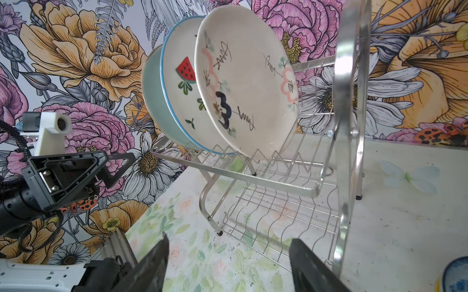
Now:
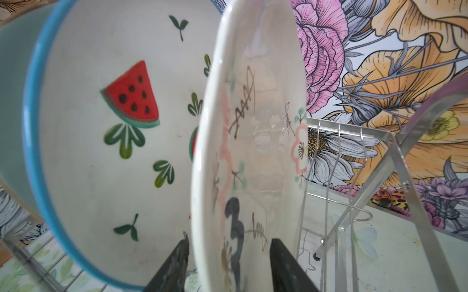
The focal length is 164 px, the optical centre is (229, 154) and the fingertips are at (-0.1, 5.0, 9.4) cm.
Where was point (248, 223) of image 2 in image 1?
[234, 109]
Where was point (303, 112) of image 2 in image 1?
[285, 59]
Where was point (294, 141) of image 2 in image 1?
[283, 81]
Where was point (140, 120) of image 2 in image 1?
[189, 80]
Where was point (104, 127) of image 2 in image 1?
[177, 82]
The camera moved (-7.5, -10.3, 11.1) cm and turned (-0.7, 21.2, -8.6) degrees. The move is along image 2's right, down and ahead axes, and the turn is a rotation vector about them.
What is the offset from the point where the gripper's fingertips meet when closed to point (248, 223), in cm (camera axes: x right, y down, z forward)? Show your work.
Match in image 1: (234, 109)
Lens distortion: small, but non-square pixels can throw off triangulation
Depth by eye ≈ 9.6 cm
Right of the camera ≈ 1.1 cm
Down from the camera ≈ 3.8 cm
From the fingertips = (right, down, depth) − fingertips = (1.1, 3.8, 9.6) − (-0.1, 5.0, 9.4) = (1.2, -1.2, 0.2) cm
Between the fingers? maybe
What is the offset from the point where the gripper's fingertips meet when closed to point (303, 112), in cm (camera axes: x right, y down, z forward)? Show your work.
Match in image 1: (285, 59)
Lens distortion: small
With the camera's turn undone = (285, 59) rotated by (0.7, -21.2, 8.6) degrees = (235, 67)
Shift in x = 235 − 303 = -68 px
Pixels from centre = 235 − 229 = 6 px
Depth = (focal length × move right − pixels from centre × move ahead) / shift = (164 × (-7.5) − 6 × 11.1) / (-68) = (-1230 − 66.6) / (-68) = -1296.6 / (-68) = 19.1 cm
Right of the camera ≈ 8.6 cm
Down from the camera ≈ -4.6 cm
From the fingertips = (right, down, depth) − fingertips = (8.6, -4.6, 19.1) − (-0.1, 5.0, 9.4) = (8.7, -9.6, 9.7) cm
Between the fingers? no
